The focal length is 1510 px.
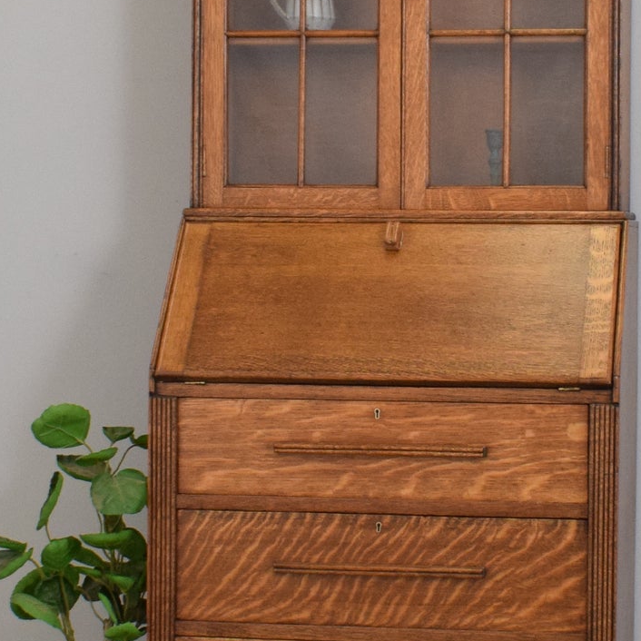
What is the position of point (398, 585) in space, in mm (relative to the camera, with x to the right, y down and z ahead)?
(113, 383, 2196)

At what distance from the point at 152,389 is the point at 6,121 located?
2.22 ft

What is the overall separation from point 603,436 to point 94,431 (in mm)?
945

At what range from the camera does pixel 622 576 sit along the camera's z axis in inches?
89.2

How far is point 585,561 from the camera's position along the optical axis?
7.02 ft

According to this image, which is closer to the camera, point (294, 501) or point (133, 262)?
point (294, 501)

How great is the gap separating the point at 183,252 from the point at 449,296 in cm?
42

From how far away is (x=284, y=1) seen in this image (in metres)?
2.38

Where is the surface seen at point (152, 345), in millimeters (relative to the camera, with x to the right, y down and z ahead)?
(-284, 42, 2573)

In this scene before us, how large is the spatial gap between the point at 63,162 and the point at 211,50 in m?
0.43

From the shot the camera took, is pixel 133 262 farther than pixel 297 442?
Yes

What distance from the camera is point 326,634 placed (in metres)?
2.21

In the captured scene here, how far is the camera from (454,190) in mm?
2308

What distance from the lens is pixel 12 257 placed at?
2.69 metres

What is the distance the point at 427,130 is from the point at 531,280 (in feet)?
0.95

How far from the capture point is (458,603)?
218cm

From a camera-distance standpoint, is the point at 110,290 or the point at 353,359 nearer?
the point at 353,359

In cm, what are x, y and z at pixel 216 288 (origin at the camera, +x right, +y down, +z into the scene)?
(-16, -5, 231)

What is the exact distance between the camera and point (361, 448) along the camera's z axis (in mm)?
2201

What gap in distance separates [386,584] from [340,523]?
0.36 ft

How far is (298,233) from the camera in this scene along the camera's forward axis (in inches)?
91.4
